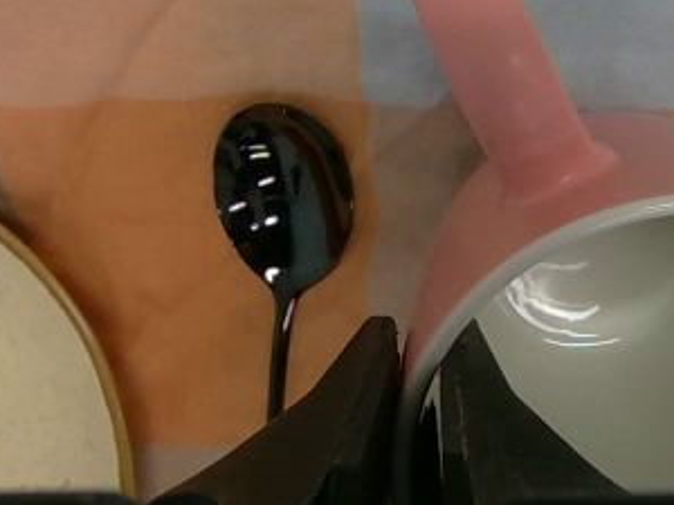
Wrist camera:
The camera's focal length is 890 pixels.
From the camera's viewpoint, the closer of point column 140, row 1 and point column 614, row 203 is point column 614, row 203.
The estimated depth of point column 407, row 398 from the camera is 103 millimeters.
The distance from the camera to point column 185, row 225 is 239 millimeters.
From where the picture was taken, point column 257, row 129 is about 221 millimeters away.
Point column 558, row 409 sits 184 millimeters from the camera.
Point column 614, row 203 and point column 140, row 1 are 138 millimeters apart.
